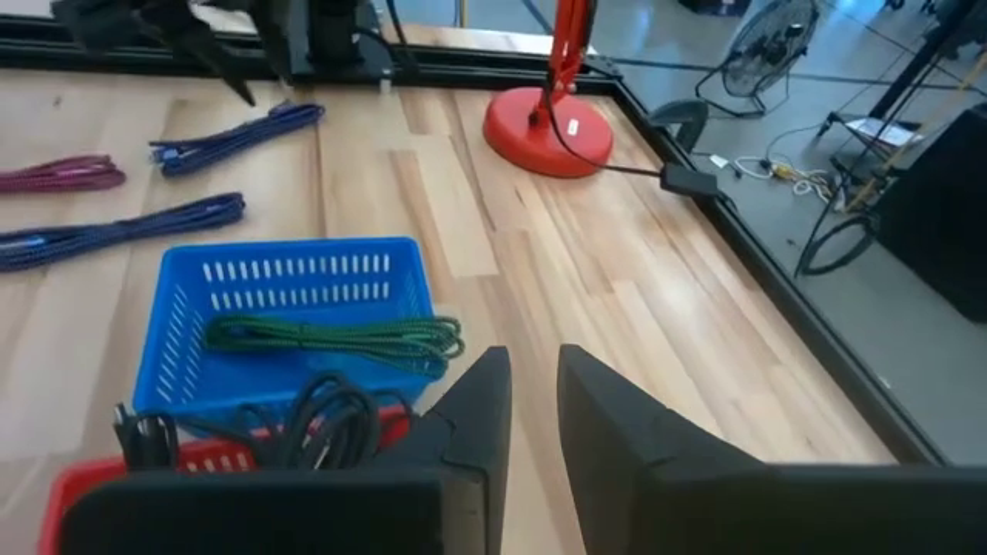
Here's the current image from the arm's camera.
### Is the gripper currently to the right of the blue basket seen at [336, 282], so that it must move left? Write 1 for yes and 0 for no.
1

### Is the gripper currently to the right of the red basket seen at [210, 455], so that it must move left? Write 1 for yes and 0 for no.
1

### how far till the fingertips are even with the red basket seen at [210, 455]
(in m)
0.089 m

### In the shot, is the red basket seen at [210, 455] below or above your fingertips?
below

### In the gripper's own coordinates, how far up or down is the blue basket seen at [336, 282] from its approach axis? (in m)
down: 0.068 m

